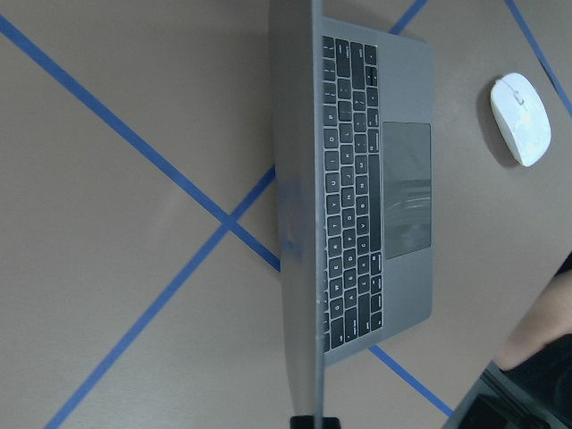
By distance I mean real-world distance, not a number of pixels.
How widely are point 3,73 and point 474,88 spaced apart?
1.525 ft

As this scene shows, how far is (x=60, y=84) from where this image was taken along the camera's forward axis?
0.334 m

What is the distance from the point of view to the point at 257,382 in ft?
1.440

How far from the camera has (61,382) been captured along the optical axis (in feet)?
1.217

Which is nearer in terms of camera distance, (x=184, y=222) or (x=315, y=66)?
(x=315, y=66)

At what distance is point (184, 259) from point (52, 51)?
20.4 centimetres

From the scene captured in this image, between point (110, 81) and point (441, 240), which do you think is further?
point (441, 240)

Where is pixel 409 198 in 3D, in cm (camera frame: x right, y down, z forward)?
(13.2, -1.9, 44.4)

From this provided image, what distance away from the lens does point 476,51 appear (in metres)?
0.471

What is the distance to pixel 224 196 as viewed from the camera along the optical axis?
396 mm

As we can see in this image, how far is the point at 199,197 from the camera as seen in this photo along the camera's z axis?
38.8cm

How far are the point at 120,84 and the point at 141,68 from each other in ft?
0.075

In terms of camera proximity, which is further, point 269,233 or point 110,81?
point 269,233

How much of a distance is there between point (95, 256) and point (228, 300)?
0.427 ft

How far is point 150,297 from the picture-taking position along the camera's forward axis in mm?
387

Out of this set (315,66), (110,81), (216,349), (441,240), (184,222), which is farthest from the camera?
(441,240)

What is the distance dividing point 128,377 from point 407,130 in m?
0.369

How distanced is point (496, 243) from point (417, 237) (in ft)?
0.449

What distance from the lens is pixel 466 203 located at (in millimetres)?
497

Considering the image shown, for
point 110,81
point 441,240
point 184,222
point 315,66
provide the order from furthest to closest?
point 441,240 → point 184,222 → point 110,81 → point 315,66

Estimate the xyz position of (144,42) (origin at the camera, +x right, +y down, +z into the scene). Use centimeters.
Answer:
(-12.0, -14.7, 35.1)

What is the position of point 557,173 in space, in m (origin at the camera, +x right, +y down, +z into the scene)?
(0.356, -0.056, 0.542)

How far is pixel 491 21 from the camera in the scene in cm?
47.2
